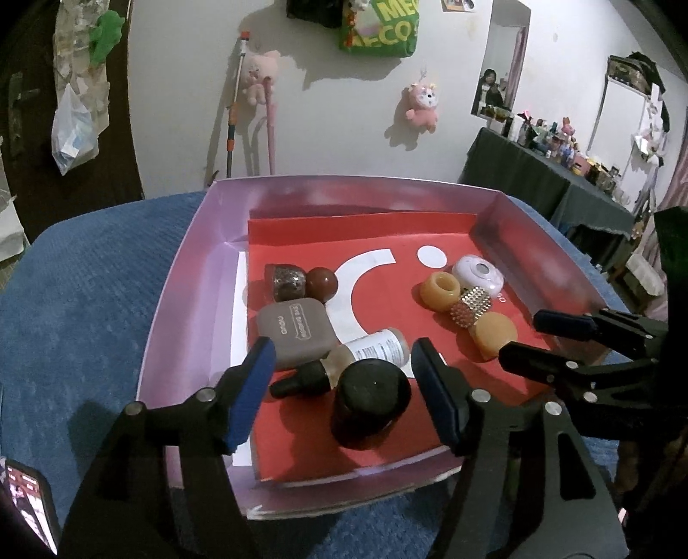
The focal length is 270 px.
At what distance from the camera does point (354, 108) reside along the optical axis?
3.491 ft

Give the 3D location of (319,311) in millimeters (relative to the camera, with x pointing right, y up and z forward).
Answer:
(-15, -25, 179)

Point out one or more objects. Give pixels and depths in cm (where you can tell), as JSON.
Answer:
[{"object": "white-pink case", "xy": [478, 274], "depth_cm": 21.4}, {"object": "brown glittery cap", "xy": [286, 281], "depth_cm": 18.6}, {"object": "upright black jar", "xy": [372, 401], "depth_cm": 10.5}, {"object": "phone", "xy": [30, 508]}, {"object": "orange ring", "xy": [439, 291]}, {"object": "grey-brown case", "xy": [296, 333], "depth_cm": 16.2}]

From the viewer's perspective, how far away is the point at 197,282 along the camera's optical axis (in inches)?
6.60

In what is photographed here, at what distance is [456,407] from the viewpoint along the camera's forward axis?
0.07 metres

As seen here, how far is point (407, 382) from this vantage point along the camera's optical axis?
11.4cm

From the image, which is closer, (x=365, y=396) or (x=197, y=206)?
(x=365, y=396)

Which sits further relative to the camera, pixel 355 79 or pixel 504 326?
pixel 355 79

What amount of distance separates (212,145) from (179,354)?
4.156 feet

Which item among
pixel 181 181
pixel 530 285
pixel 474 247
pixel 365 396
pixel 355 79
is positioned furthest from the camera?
pixel 181 181

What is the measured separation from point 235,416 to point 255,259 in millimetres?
177

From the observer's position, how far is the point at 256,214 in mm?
232

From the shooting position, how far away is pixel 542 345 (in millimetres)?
184

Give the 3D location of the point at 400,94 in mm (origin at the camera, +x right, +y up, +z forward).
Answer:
(286, 862, 1035)

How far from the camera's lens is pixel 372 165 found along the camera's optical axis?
1291mm

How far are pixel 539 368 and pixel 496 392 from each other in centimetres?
6.2

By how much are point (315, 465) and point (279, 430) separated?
0.03 m

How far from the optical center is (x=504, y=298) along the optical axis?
22.9cm
